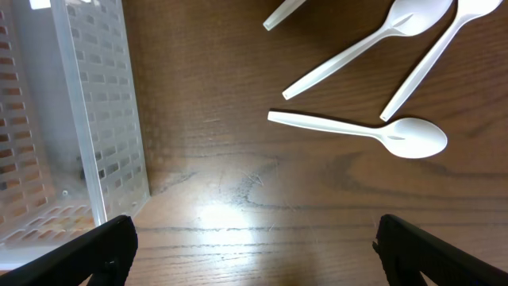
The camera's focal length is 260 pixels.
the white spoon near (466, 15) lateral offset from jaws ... right: 7.1 inches
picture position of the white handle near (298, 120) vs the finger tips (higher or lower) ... higher
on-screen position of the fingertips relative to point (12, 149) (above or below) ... below
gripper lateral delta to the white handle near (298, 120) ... right: 1.7 inches
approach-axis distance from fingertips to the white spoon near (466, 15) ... 6.7 inches
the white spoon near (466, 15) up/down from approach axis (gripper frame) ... up: 3.1 inches
